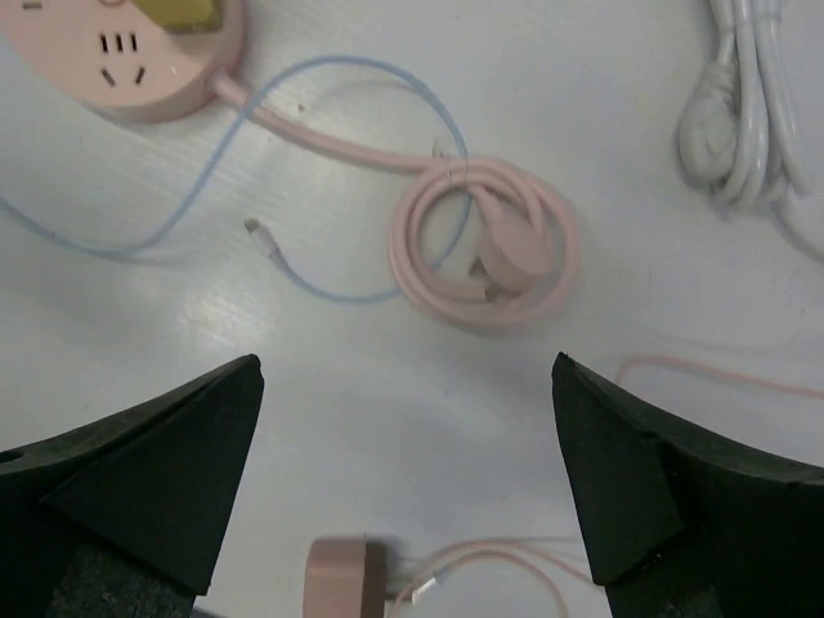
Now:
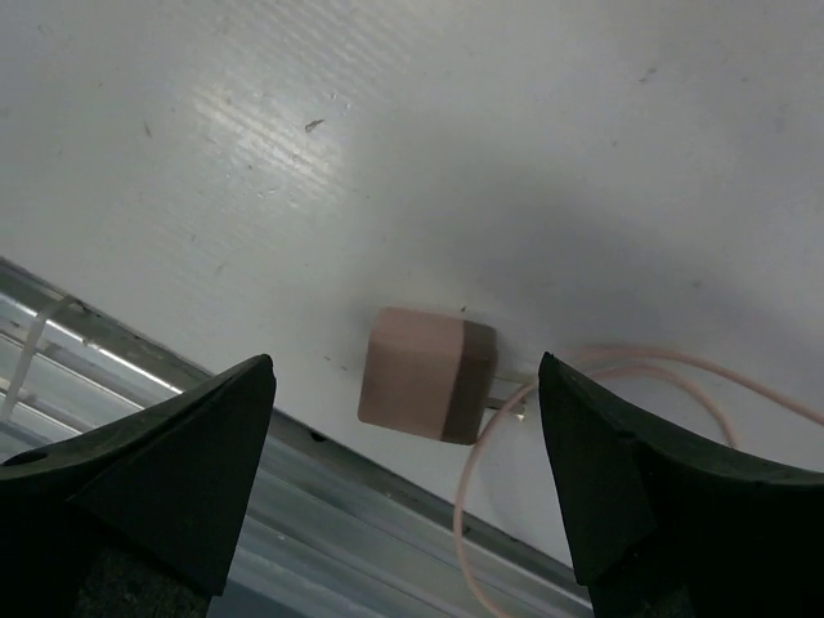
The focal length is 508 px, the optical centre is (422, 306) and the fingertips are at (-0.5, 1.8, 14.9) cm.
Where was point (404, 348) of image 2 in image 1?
[329, 572]
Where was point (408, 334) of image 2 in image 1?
[330, 561]
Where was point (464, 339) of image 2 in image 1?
[365, 557]
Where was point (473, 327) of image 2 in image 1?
[371, 547]
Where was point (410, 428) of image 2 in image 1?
out of view
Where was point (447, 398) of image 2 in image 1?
[358, 603]
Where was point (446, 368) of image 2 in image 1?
[356, 583]
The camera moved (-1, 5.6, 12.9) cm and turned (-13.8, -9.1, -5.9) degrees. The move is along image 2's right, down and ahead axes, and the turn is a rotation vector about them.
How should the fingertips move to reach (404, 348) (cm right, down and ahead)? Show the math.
Match in image 1: (329, 572)
Lens distortion: small
Without the rotation = (329, 572) rotated by (13.8, 9.1, 5.9) degrees = (397, 422)
Disparity in y = 422 - 348 = 74 px
Pixels from centre = 422 - 306 = 116 px
Depth = (focal length * move down - pixels from centre * move ahead) / disparity = (508 * 5.6 - 116 * 12.9) / 74 = (2844.8 - 1496.4) / 74 = 1348.4 / 74 = 18.2 cm
Right of the camera = (x - centre x) * depth / focal length = (404 - 422) * 18.2 / 508 = -0.6 cm
Down from the camera = (y - centre y) * depth / focal length = (348 - 306) * 18.2 / 508 = 1.5 cm
Offset = (right, down, depth) - fingertips = (-0.6, 1.5, 18.2) - (-0.5, 1.8, 14.9) = (-0.1, -0.3, 3.3) cm
Between the fingers? no
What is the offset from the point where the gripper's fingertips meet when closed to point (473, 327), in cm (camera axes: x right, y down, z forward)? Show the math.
Match in image 1: (371, 547)
Lens distortion: small
Without the rotation = (371, 547) rotated by (13.8, 9.1, 5.9) degrees = (436, 407)
Disparity in y = 407 - 327 = 80 px
Pixels from centre = 407 - 306 = 101 px
Depth = (focal length * move down - pixels from centre * move ahead) / disparity = (508 * 5.6 - 101 * 12.9) / 80 = (2844.8 - 1302.9) / 80 = 1541.9 / 80 = 19.3 cm
Right of the camera = (x - centre x) * depth / focal length = (473 - 422) * 19.3 / 508 = 1.9 cm
Down from the camera = (y - centre y) * depth / focal length = (327 - 306) * 19.3 / 508 = 0.8 cm
Offset = (right, down, depth) - fingertips = (1.9, 0.8, 19.3) - (-0.5, 1.8, 14.9) = (2.4, -1.0, 4.4) cm
Between the fingers? no
